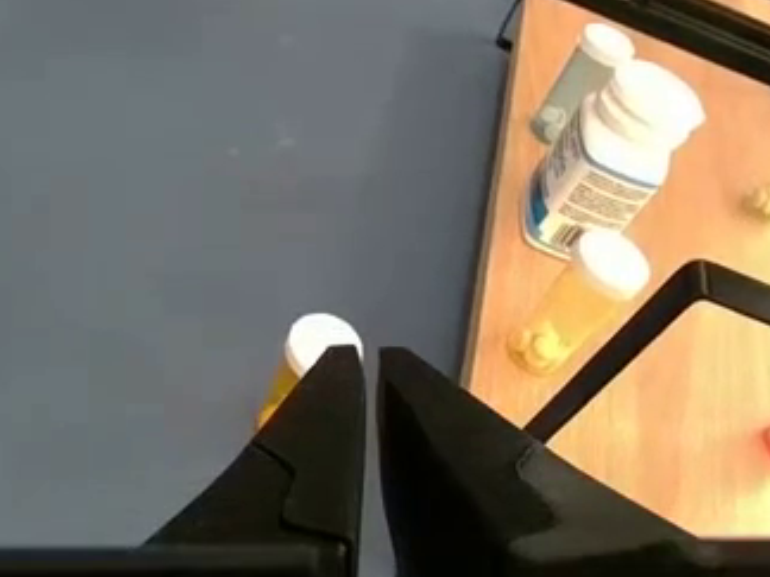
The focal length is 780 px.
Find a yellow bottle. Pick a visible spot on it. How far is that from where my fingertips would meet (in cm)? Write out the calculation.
Where the fingertips would meet: pixel (386, 390), depth: about 10.9 cm
Yellow bottle: pixel (604, 276), depth: about 26.4 cm
Forward = object depth - fingertip depth = 26.4 - 10.9 = 15.5 cm
Right of the fingertips: about 8.9 cm
Down from the fingertips: about -1.2 cm
Straight-line distance = sqrt(forward^2 + right^2 + down^2) = sqrt(15.5^2 + 8.9^2 + (-1.2)^2) = 17.9 cm
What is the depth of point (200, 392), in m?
0.312
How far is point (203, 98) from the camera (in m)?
0.429
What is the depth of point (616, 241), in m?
0.274
